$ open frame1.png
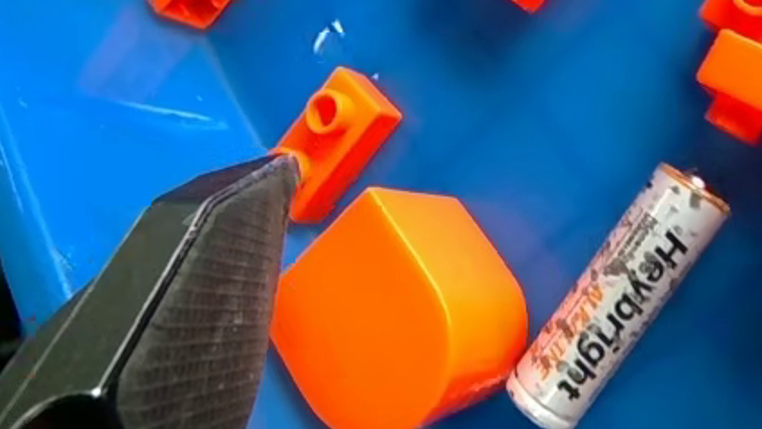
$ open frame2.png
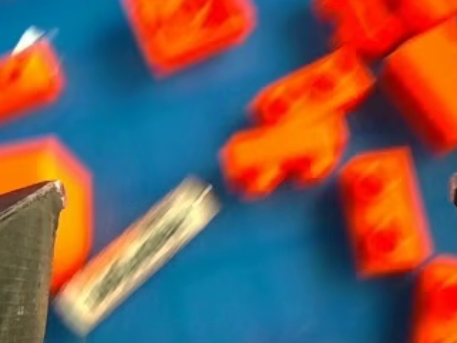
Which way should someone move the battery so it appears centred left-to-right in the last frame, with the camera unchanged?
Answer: right
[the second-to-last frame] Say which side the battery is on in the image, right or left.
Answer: right
